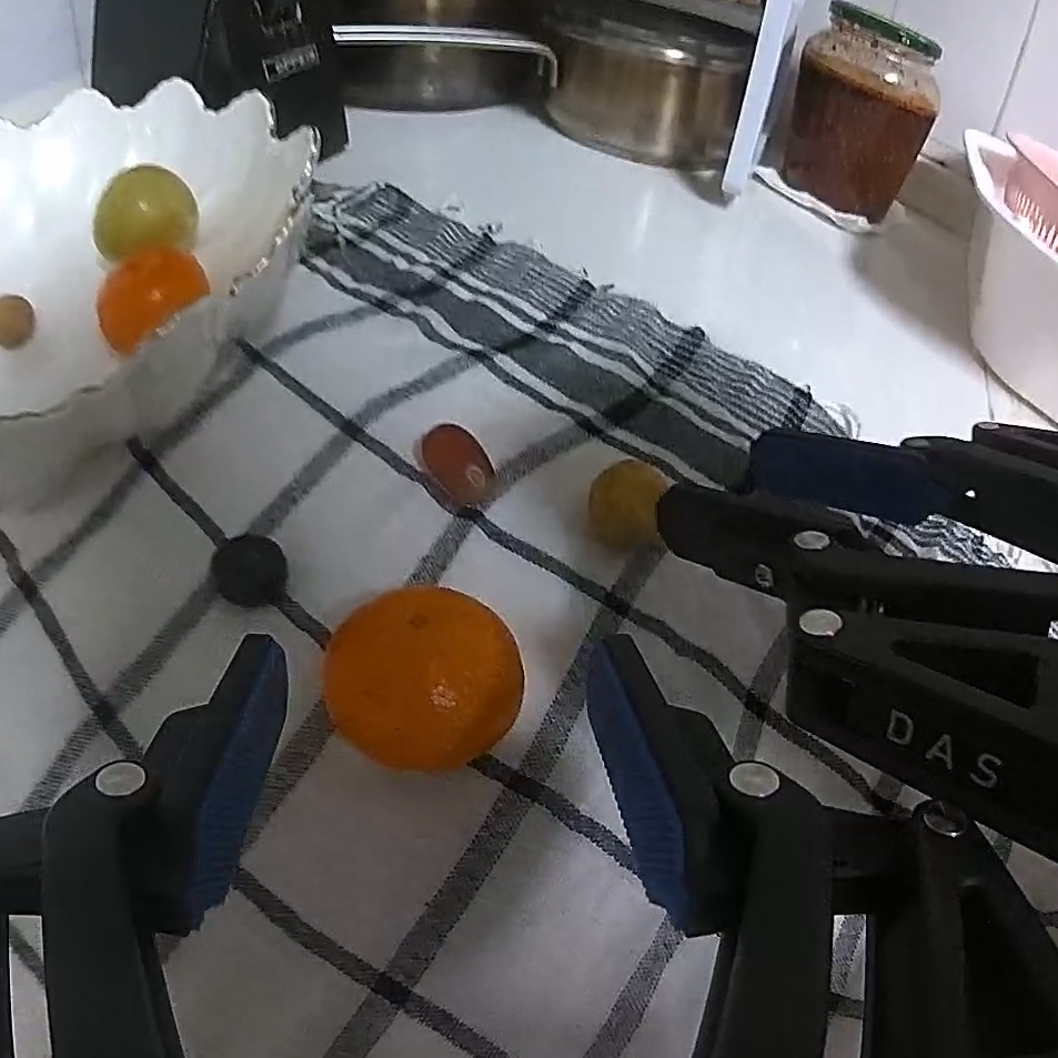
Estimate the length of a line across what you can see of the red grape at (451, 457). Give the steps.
Physical size ≈ 3.0 cm
Edges: (429, 429), (487, 502)
Apparent size = √((487 - 429)² + (502 - 429)²) = 93 px
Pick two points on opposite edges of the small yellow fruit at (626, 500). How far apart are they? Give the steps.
Physical size ≈ 2.8 cm
Edges: (615, 549), (636, 459)
Apparent size = √((636 - 615)² + (549 - 459)²) = 92 px
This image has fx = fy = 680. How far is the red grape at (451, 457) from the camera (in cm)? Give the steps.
Depth = focal length × physical size / apparent size = 680 × 3.0 / 93 = 21.9 cm
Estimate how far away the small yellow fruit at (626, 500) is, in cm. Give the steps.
Depth = focal length × physical size / apparent size = 680 × 2.8 / 92 = 20.7 cm
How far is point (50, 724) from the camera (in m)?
0.158
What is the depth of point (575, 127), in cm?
41.0
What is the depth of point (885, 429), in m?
0.251
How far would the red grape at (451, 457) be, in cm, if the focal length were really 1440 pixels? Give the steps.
Depth = focal length × physical size / apparent size = 1440 × 3.0 / 93 = 46.5 cm
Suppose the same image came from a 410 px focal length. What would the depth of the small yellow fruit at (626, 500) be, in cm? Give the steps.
Depth = focal length × physical size / apparent size = 410 × 2.8 / 92 = 12.5 cm
